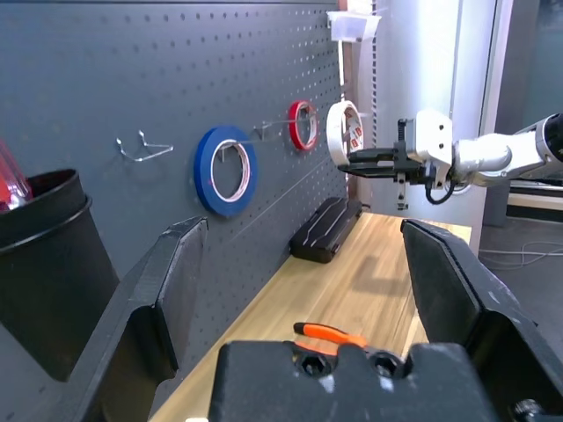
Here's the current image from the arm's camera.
Question: Distance from camera to the spot at pixel <76, 71>: does it exceed 19 cm? Write 1 for yes and 0 for no.
Answer: 1

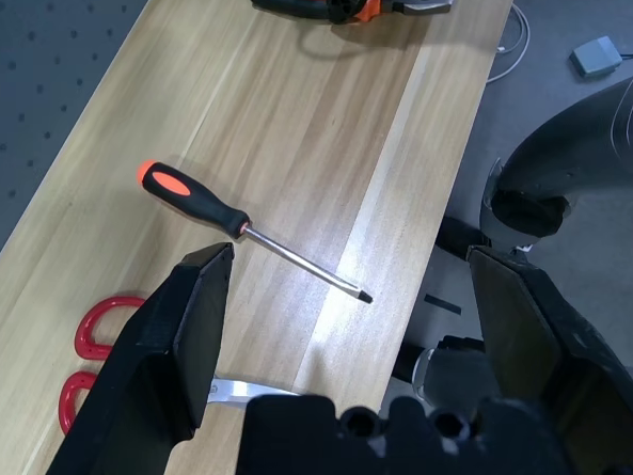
Question: Distance from camera to the spot at pixel <203, 315>: does it exceed 20 cm? Write 1 for yes and 0 for no.
Answer: 0

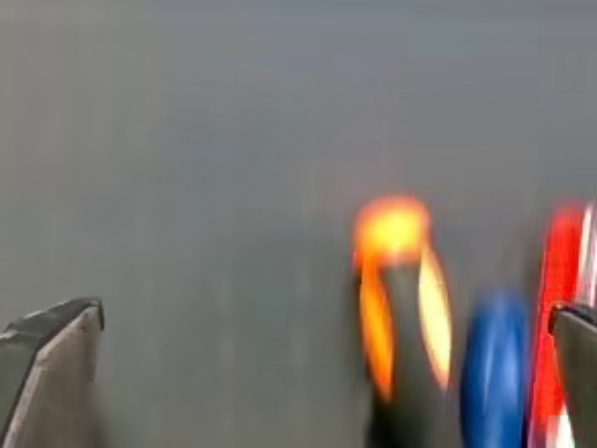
Question: Distance from camera to the spot at pixel <346, 193>: does it exceed 18 cm? Write 1 for yes and 0 for no.
Answer: 1

